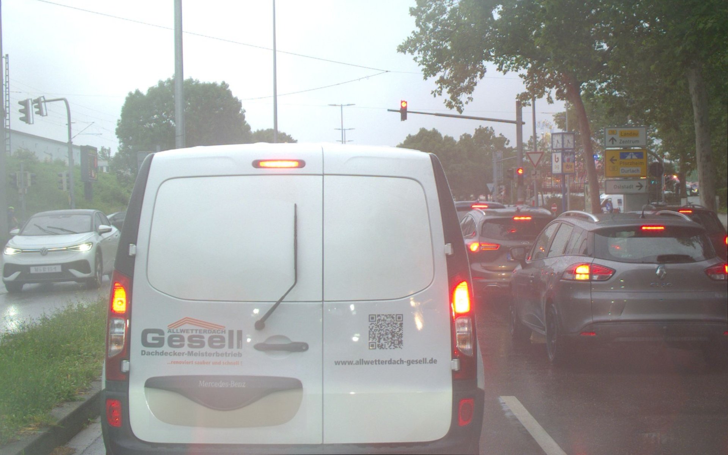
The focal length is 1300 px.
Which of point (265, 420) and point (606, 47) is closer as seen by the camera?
point (265, 420)

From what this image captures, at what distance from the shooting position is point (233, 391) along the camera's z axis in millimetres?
5560

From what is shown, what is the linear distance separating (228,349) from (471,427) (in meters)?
1.11

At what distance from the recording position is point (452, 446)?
5.62 m

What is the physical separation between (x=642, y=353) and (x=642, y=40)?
22469 mm

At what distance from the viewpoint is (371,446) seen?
5565 mm

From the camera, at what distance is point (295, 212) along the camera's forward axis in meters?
5.62

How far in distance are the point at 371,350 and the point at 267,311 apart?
0.48m

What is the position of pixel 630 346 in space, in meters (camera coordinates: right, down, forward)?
(2.40, 1.10, 11.62)

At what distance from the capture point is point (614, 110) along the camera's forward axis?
43.5 metres

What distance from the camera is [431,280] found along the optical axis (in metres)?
5.64

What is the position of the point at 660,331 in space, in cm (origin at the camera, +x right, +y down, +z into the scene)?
(263, 95, 1142)

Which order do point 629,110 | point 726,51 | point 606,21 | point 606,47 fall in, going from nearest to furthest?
point 726,51, point 606,21, point 606,47, point 629,110

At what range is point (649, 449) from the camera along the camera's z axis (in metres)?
11.5

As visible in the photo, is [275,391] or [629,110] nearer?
[275,391]

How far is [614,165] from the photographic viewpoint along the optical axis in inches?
1709

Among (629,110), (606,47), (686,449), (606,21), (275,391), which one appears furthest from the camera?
(629,110)

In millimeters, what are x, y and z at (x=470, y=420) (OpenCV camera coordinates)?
(472, 852, 5644)

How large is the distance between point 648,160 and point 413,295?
39.2 m

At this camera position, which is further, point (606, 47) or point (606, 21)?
point (606, 47)

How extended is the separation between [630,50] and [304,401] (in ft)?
112

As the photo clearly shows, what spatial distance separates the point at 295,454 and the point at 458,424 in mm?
716

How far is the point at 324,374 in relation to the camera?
5.58 m
